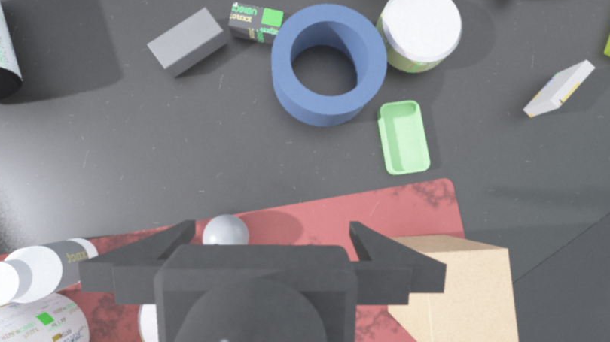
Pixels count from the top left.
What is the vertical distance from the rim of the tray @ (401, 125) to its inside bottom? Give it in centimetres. 0.8
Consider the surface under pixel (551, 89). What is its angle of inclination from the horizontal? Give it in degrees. 90
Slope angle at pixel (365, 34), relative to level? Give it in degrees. 1
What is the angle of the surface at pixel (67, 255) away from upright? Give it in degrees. 0
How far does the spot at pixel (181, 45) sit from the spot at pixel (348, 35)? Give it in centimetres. 16.9
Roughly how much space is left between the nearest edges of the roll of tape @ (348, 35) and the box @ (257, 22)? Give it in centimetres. 0.5
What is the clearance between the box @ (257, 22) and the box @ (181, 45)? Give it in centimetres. 0.8
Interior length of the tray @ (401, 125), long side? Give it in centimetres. 7.2
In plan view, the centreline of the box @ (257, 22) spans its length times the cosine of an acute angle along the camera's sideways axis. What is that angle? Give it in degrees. 11
